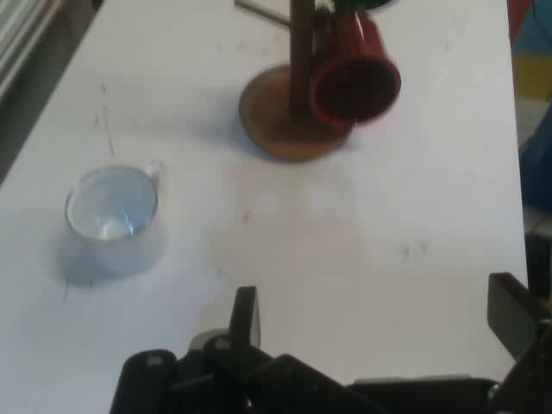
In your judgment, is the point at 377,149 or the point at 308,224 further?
the point at 377,149

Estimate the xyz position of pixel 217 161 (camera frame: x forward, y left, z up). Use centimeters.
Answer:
(62.9, 7.1, 5.4)

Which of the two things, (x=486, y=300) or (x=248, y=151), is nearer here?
(x=486, y=300)

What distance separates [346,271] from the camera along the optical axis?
0.551 m

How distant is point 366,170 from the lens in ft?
2.038

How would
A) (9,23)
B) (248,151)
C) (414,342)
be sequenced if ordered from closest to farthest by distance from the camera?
1. (414,342)
2. (248,151)
3. (9,23)

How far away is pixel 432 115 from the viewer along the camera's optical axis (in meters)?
0.668

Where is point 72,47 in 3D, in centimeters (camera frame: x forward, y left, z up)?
(117.9, 45.6, 35.5)

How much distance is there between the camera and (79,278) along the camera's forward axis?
548 mm

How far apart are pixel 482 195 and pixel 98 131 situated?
1.536 feet

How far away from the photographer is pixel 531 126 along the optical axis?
143.4 cm

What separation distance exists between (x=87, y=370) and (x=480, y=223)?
17.13 inches

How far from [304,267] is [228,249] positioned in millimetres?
85

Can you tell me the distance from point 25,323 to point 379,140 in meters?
0.442

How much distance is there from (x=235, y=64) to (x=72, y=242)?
0.323 metres

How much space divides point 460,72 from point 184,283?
46.3cm

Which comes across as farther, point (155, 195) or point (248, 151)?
point (248, 151)

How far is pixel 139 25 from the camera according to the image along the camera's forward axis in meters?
0.760

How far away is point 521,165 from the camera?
131.4 cm

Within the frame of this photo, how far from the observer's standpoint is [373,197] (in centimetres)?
60.1

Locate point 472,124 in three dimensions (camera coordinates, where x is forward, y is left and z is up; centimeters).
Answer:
(66.1, -24.5, 10.3)

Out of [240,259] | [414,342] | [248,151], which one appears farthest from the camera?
[248,151]

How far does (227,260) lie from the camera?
0.558m
